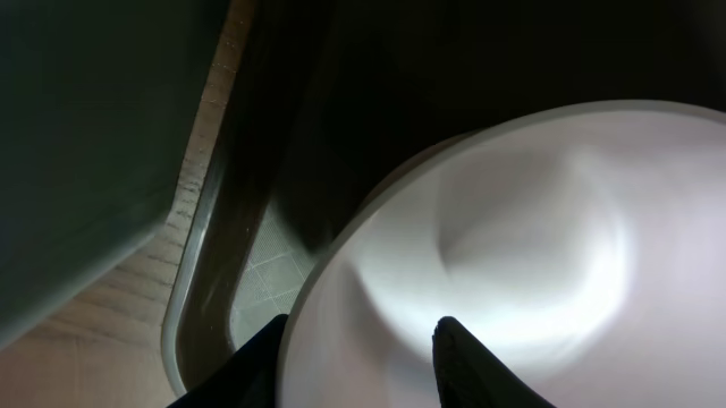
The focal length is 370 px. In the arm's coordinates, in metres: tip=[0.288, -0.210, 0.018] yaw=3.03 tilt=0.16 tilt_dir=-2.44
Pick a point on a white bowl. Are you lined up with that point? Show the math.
White bowl: at (511, 261)
Spot straight below the gripper: (357, 302)
Offset right in the image ≈ 0.045 m
Offset up in the image ≈ 0.013 m
Image right, in the arm's axes = (cos(yaw), sin(yaw)) = (cos(3.03), sin(3.03)) = (-0.994, 0.111)
Image up, in the arm's axes = (-sin(yaw), cos(yaw)) = (-0.111, -0.994)
Move = offset right * image right + offset up * image up = 0.045 * (-0.994, 0.111) + 0.013 * (-0.111, -0.994) = (-0.046, -0.008) m
New position = tip + move = (0.288, -0.210) + (-0.046, -0.008) = (0.242, -0.218) m
Distance to move = sqrt((-0.046)^2 + (-0.008)^2) = 0.047 m
Lined up (within 0.02 m)? 0.047 >= 0.02, so no
